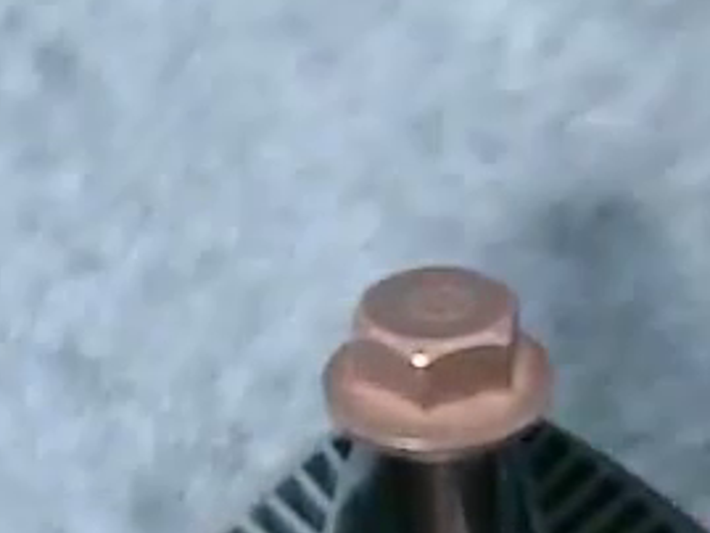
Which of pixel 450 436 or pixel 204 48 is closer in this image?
pixel 450 436

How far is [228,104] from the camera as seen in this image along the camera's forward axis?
15.8 cm

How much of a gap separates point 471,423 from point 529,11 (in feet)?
0.220

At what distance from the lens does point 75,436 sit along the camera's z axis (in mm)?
159

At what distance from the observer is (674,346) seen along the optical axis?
145 millimetres

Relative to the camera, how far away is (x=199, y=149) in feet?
0.519

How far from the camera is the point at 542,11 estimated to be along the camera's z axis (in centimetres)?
15.3

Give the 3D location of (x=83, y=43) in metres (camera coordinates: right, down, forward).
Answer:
(-0.034, -0.028, 0.161)

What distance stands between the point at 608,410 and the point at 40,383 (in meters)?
0.072

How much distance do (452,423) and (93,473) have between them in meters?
0.067

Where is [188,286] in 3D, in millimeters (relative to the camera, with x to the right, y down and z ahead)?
(-21, 3, 158)

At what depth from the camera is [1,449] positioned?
6.31 inches

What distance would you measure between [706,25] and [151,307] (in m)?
0.079

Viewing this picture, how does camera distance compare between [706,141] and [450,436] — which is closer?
[450,436]

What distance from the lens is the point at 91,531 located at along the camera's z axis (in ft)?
0.520

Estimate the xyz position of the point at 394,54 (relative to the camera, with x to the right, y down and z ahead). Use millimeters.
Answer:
(5, -27, 155)

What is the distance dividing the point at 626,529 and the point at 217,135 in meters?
0.080

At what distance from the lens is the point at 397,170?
155 millimetres

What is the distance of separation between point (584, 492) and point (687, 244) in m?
0.050

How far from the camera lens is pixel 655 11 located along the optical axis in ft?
0.492
